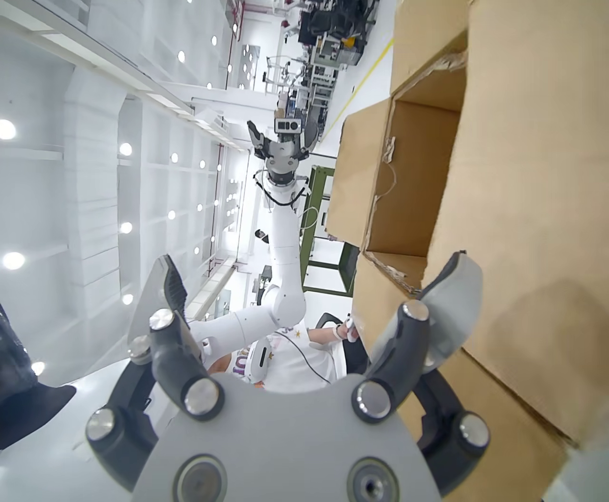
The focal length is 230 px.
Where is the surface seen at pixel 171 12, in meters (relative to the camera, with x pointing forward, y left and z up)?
(4.187, 2.506, 4.586)

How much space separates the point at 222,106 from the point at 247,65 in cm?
154.8

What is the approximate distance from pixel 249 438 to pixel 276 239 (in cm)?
54.4

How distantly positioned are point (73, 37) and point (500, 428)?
505.6cm

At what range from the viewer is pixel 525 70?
0.360ft

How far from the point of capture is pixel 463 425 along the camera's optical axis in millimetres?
61

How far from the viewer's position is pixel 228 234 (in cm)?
739.9

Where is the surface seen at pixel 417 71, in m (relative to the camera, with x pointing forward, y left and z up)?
(0.237, -0.134, 0.186)

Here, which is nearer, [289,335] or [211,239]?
[289,335]

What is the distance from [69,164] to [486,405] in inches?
202.42

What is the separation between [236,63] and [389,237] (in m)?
7.685

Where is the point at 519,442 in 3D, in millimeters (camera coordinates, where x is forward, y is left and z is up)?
(95, -110, -100)

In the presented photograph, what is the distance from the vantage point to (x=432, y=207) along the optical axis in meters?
0.349

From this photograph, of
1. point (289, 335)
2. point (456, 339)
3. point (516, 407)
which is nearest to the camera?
point (456, 339)

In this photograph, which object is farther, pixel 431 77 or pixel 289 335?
pixel 289 335

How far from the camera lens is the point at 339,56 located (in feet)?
12.514

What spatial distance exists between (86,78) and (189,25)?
9.038ft

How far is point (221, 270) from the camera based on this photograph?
7147 millimetres

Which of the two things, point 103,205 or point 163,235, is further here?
point 163,235

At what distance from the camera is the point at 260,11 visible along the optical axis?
555.8 cm

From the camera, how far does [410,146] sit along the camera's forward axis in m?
0.325

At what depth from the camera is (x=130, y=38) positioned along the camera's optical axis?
358.1 cm

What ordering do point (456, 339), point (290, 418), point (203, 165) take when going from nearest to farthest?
1. point (290, 418)
2. point (456, 339)
3. point (203, 165)
